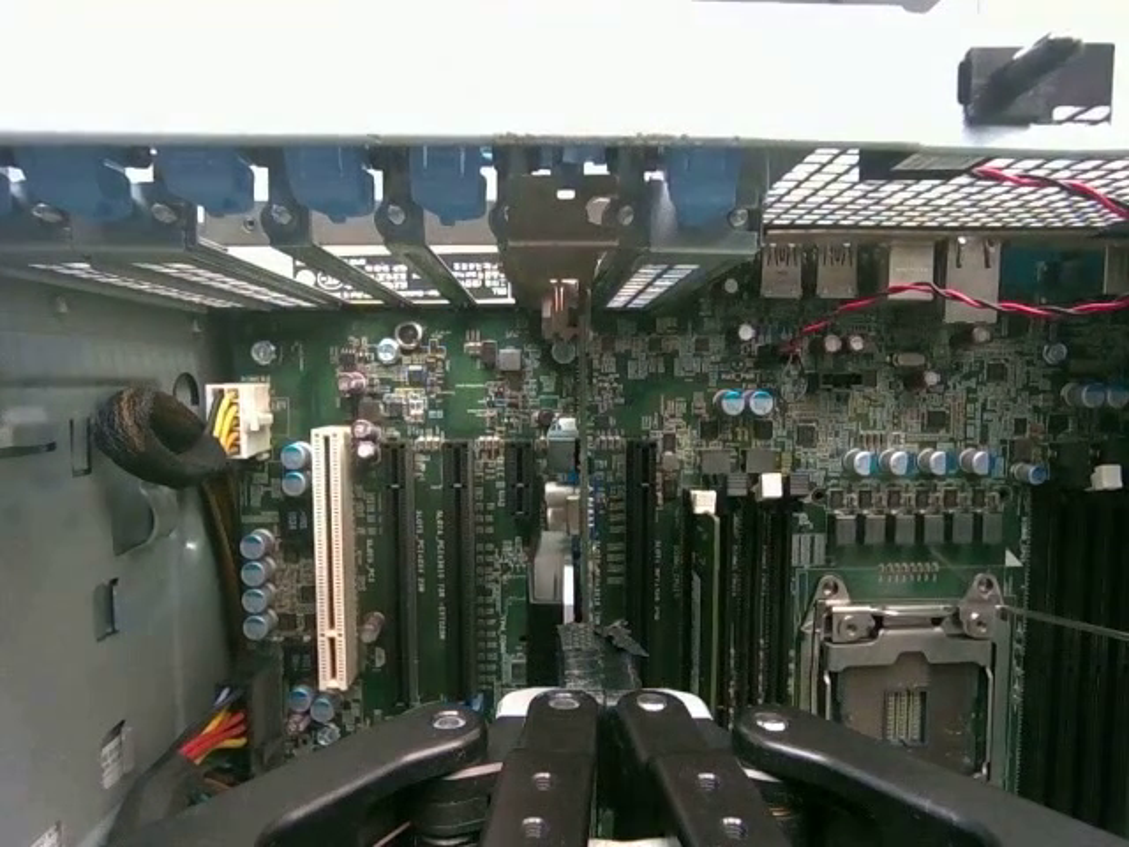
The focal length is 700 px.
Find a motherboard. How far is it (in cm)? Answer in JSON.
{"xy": [734, 503], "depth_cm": 22.5}
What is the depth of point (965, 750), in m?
0.25
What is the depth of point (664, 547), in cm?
23.9
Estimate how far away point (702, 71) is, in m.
0.08
